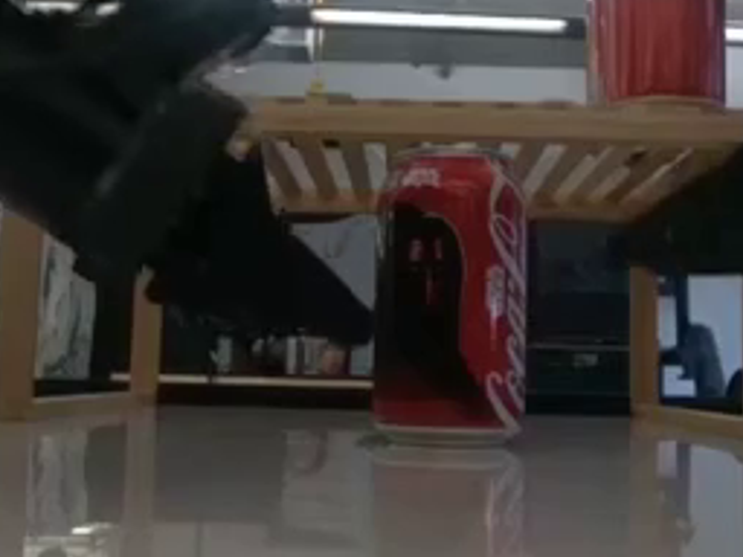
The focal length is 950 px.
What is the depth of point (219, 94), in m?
0.239
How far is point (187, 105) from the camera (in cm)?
23.6
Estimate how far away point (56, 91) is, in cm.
29.0
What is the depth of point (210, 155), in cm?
23.8
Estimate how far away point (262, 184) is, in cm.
29.4
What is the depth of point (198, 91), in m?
0.236
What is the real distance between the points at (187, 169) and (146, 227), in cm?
1.8
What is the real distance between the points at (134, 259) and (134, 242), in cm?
0.4
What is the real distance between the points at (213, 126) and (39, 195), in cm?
8.8
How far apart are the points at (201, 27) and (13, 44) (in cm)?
5.7
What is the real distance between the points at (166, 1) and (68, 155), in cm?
5.8
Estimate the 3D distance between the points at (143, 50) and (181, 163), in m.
0.078
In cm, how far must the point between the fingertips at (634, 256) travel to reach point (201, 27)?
18.3
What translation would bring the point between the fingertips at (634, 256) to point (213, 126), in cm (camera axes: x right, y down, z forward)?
-13.8, -3.1, -13.2
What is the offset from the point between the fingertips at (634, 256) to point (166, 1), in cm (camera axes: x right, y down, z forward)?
-16.5, -8.0, -6.9
